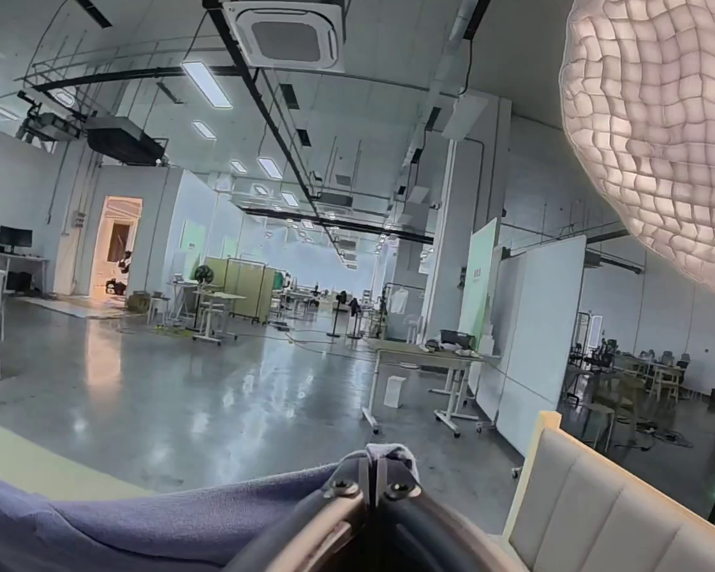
Estimate the camera's range to the spot at 578,285. (Unit: metres) 2.20 m
Could you check if the spot at 196,232 is closer to the camera than 20 m? True or false? true
Tell me: the spot at 274,376 or the spot at 378,286, which is nearer the camera? the spot at 274,376
what is distance of the spot at 118,48 to the camera
(Unit: metres) 4.37 m
How do the spot at 671,458 and the spot at 393,6 compare, which is closer to the camera? the spot at 671,458
